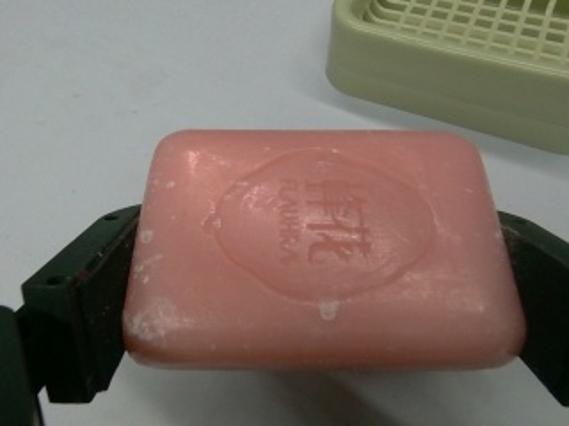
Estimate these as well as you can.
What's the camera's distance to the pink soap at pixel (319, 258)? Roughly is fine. approximately 0.07 m
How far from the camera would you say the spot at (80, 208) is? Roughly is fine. approximately 0.16 m
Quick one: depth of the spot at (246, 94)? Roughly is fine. approximately 0.19 m
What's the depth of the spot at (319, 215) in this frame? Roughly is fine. approximately 0.08 m
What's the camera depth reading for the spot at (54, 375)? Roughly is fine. approximately 0.07 m
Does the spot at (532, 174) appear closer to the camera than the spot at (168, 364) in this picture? no
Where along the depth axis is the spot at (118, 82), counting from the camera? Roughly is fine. approximately 0.20 m
